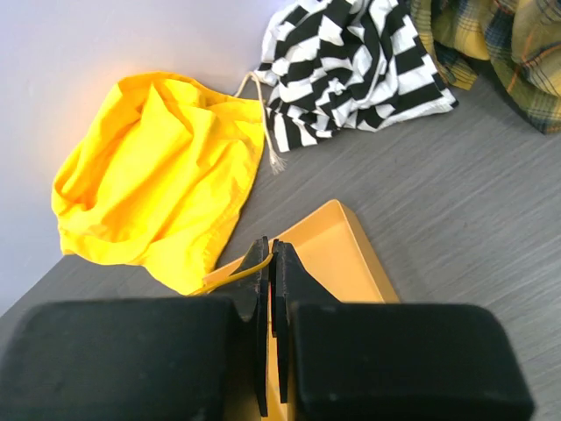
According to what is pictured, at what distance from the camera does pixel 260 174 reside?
46.5 cm

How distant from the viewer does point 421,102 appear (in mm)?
342

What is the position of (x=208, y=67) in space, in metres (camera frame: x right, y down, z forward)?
(-0.100, -0.192, 0.462)

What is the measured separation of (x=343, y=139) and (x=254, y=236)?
16.7 centimetres

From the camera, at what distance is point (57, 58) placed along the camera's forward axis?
0.37m

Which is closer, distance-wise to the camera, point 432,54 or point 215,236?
point 432,54

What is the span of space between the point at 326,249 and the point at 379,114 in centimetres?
16.1

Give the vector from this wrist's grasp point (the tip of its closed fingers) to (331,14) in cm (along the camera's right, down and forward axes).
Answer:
(4.7, -19.2, 15.4)

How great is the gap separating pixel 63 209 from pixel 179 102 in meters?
0.20

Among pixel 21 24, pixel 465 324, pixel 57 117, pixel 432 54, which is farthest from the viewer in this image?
pixel 57 117

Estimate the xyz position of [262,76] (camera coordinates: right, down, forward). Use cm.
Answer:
(-2.7, -18.6, 47.7)

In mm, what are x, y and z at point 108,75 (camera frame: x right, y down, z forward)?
(-208, -161, 408)

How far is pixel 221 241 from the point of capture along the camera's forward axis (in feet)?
1.47

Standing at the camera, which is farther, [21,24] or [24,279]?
[24,279]

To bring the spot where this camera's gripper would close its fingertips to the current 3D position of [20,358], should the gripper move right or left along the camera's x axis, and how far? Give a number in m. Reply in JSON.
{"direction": "left", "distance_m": 0.021}

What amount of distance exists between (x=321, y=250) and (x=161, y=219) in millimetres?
213

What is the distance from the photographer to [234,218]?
449 millimetres

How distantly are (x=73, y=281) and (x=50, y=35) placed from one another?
1.432 ft

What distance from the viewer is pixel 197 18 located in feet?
1.32

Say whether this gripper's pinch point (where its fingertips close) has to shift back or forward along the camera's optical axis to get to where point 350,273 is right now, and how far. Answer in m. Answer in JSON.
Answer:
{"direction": "forward", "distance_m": 0.231}

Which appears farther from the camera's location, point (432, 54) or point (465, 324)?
point (432, 54)

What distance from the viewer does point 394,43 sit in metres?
0.32

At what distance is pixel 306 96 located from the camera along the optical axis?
372 millimetres

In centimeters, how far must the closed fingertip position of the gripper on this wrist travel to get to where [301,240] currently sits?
26.2

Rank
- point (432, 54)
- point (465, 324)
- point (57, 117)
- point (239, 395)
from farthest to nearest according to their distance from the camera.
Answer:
point (57, 117)
point (432, 54)
point (239, 395)
point (465, 324)

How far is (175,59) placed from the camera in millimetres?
430

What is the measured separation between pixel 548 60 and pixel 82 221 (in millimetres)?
488
